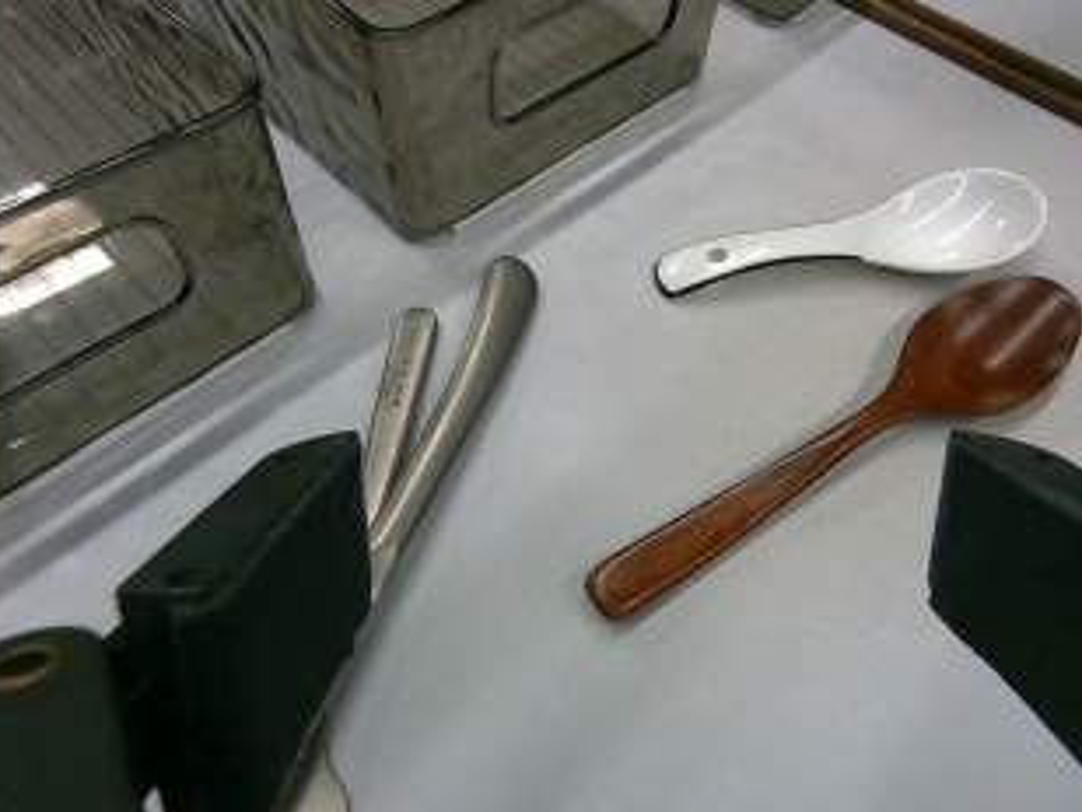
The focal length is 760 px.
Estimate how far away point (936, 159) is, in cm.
30.0
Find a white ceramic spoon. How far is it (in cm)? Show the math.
Position in the image: (884, 229)
Edges: (699, 242), (1044, 214)
Size in pixels = √((1044 − 699)² + (242 − 214)²) = 346 px
Physical size ≈ 11.8 cm
Distance = focal length × physical size ÷ size in pixels = 760 × 11.8 ÷ 346 = 25.9 cm
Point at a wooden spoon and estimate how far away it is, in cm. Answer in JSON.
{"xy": [849, 439], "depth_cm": 22.1}
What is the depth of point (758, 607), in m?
0.20
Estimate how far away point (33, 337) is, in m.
0.22
